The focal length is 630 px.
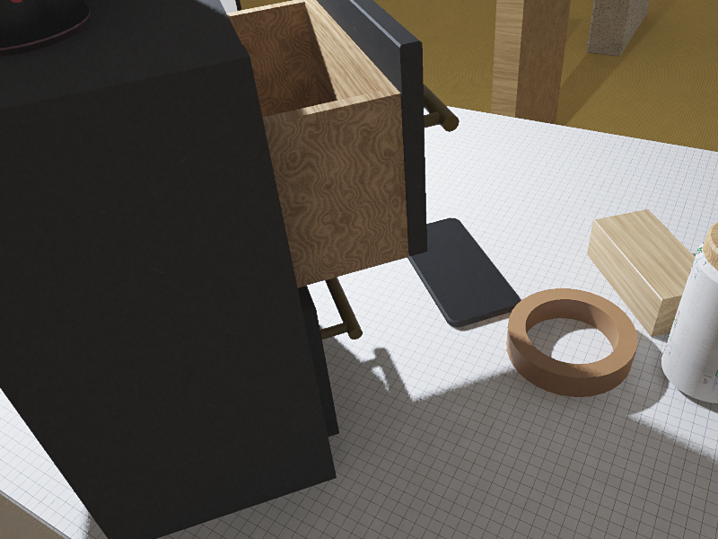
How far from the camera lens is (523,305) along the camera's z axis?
0.564 meters

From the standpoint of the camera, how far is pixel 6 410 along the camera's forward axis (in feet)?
1.825

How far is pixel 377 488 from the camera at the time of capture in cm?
46.7

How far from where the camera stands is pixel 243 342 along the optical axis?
36.4cm

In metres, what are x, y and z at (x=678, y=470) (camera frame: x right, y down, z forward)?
(0.231, 0.145, 0.457)

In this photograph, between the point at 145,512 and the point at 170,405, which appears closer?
the point at 170,405

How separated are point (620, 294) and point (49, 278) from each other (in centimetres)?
48.9

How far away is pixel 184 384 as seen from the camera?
36.9 cm

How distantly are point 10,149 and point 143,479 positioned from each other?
9.38 inches

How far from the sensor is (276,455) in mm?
438

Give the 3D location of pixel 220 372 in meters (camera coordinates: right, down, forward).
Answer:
(-0.082, 0.061, 0.373)

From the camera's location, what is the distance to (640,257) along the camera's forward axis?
0.568 m

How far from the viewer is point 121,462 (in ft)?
1.290

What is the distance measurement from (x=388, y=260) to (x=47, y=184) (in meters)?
0.199

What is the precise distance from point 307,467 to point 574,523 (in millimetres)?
190

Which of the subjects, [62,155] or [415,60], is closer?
[62,155]

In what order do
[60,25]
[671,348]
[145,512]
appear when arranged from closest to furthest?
[60,25]
[145,512]
[671,348]
